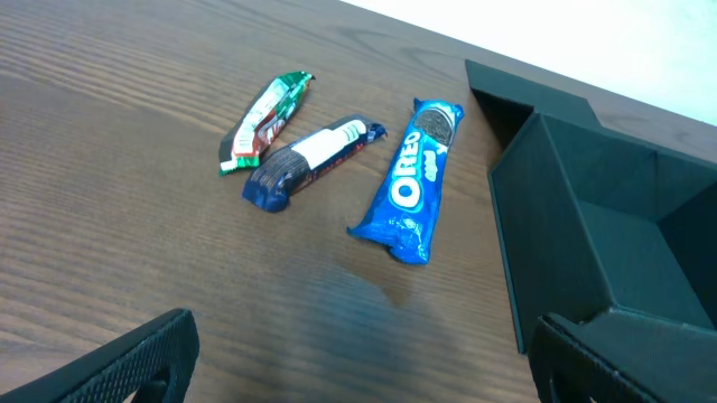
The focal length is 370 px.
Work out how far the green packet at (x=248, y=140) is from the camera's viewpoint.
26.6 cm
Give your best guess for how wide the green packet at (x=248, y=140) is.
3.2 cm
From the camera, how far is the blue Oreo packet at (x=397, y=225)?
24.8 cm
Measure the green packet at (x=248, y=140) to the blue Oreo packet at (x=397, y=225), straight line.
12.5 cm
